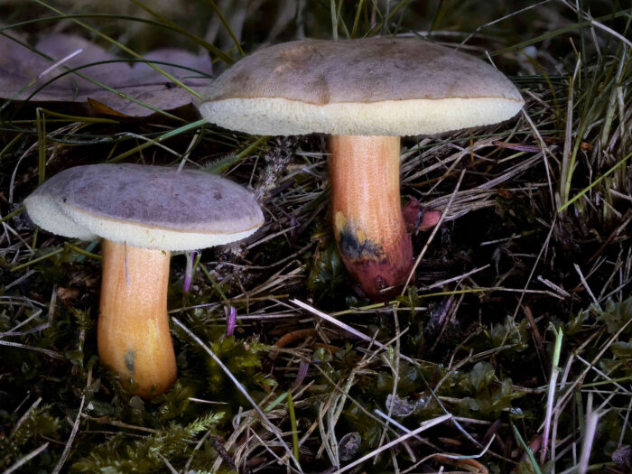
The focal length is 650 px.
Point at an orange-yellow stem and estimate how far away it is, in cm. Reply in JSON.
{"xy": [369, 213], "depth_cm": 17.5}
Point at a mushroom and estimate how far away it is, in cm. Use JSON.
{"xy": [363, 125], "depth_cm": 14.1}
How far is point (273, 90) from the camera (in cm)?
13.8
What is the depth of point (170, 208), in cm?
13.4
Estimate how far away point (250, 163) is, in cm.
20.2
